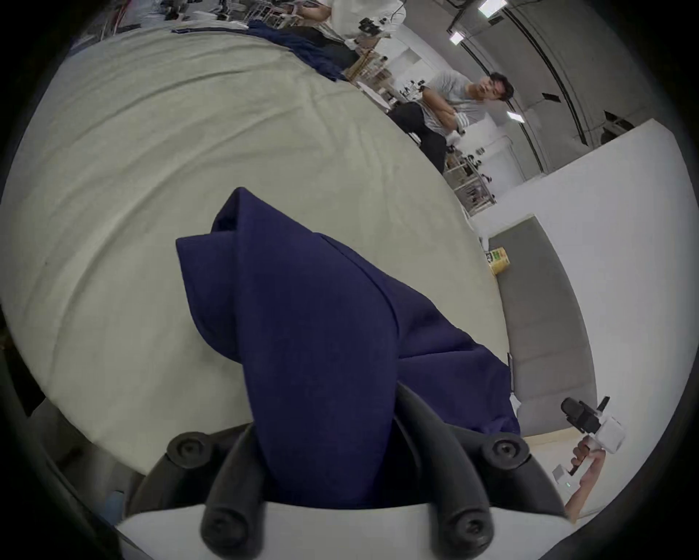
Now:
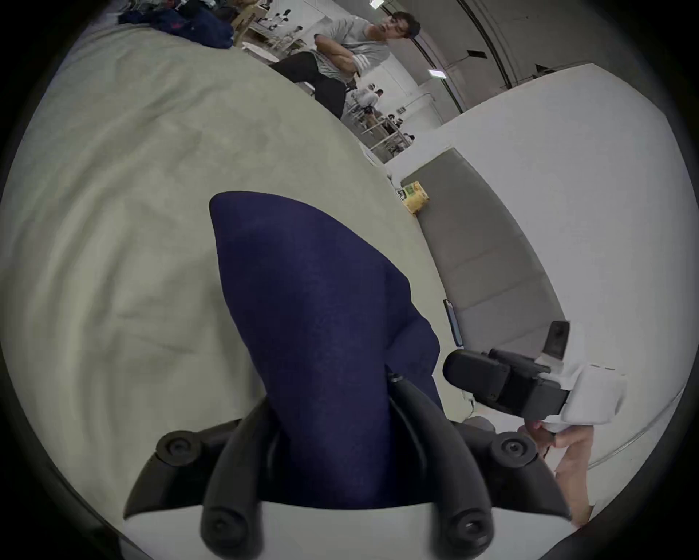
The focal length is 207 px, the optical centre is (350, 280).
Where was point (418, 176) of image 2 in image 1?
[503, 241]
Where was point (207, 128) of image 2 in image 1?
[408, 218]
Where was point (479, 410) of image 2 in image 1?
hidden
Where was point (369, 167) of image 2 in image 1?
[470, 233]
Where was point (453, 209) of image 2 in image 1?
[527, 276]
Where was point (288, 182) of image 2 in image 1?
[446, 265]
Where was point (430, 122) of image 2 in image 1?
[507, 165]
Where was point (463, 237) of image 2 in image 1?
[532, 302]
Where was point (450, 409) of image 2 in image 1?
hidden
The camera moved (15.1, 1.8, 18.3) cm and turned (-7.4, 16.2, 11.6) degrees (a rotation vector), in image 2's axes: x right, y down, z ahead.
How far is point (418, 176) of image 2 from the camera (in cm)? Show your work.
Match in image 1: (503, 241)
Lens distortion: too large to triangulate
Depth ≈ 98.1 cm
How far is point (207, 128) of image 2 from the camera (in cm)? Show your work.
Match in image 1: (408, 218)
Lens distortion: too large to triangulate
Depth ≈ 16.8 cm
